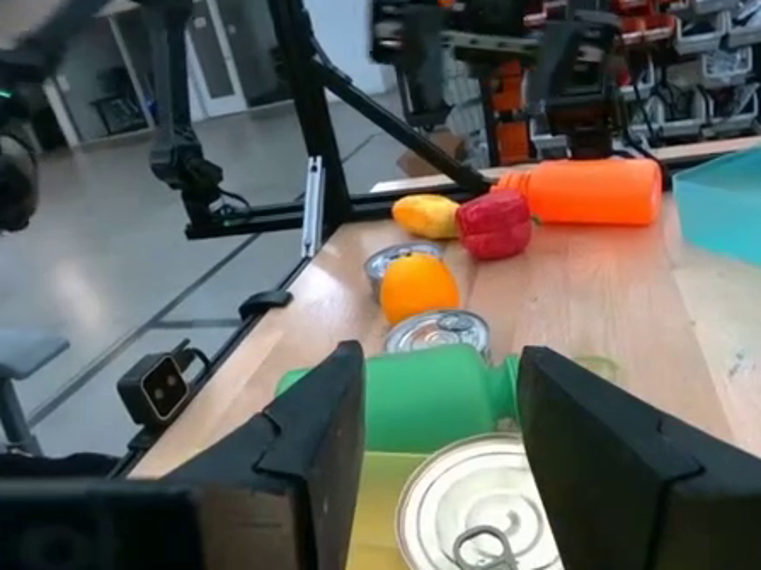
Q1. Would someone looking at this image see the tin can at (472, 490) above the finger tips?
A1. No.

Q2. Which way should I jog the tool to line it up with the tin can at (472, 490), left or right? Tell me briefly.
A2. The tin can at (472, 490)? right.

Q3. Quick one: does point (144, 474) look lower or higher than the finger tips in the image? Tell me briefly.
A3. Point (144, 474) is lower in the image.

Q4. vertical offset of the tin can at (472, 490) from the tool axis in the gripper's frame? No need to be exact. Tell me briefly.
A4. About 0.11 m down.

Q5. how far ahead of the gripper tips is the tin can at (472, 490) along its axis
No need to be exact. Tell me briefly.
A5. 0.09 m along the approach axis.

